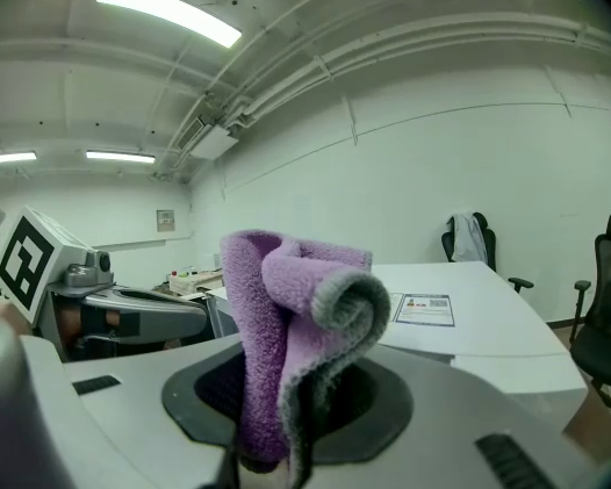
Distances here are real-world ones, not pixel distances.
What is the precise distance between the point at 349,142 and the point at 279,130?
113.5 centimetres

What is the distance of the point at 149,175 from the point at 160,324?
521.4 centimetres

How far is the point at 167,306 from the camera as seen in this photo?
11.0 cm

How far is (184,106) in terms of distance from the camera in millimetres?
2014

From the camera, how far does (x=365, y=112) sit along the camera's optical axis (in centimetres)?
165.8

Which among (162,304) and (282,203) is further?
(282,203)

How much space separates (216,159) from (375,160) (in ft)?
10.597

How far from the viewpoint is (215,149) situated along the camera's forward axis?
267.8 cm

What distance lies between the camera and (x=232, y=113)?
205.5 cm

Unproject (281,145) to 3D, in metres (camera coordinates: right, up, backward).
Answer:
(-0.325, 1.415, -2.316)

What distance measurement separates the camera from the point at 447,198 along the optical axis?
4.399ft

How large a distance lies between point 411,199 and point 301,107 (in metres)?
1.870

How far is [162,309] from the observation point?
102 mm

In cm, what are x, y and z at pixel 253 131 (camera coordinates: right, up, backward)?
(-84.4, 190.6, -260.0)

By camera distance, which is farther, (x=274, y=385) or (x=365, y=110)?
(x=365, y=110)

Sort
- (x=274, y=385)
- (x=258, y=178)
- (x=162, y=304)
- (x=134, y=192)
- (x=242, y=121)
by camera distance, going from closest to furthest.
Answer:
(x=274, y=385) → (x=162, y=304) → (x=242, y=121) → (x=258, y=178) → (x=134, y=192)

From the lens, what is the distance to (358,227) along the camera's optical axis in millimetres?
1837

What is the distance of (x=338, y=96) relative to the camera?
5.867 ft

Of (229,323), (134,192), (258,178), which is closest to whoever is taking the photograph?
(229,323)

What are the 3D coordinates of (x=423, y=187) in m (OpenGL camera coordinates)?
(1.103, 0.530, -1.454)

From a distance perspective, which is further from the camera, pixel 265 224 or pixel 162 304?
pixel 265 224

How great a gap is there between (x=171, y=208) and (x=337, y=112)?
4335 mm

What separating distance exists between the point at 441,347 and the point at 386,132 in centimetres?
206.6
